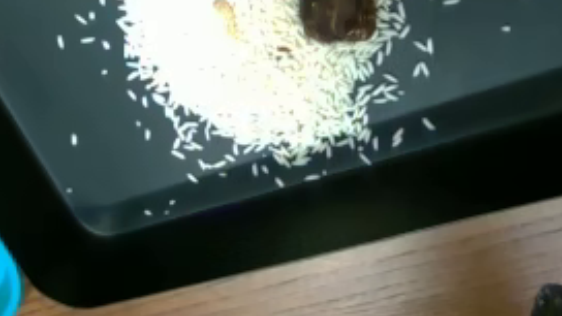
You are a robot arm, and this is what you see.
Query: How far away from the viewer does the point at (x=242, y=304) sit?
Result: about 35.9 centimeters
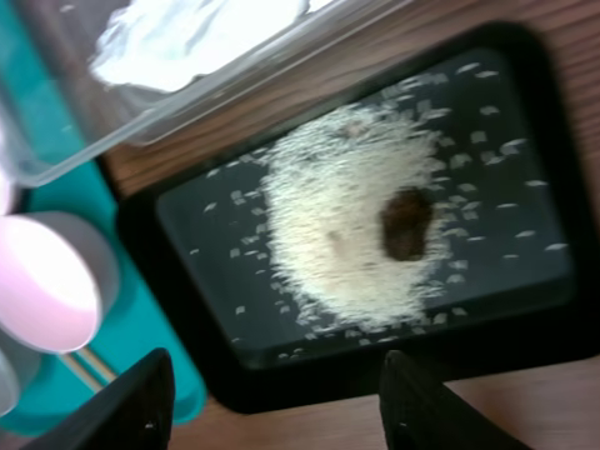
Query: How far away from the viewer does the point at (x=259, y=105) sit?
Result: about 26.0 centimeters
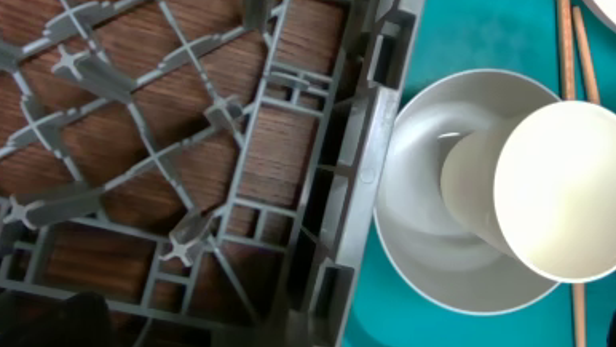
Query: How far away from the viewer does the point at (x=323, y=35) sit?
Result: about 28.1 centimeters
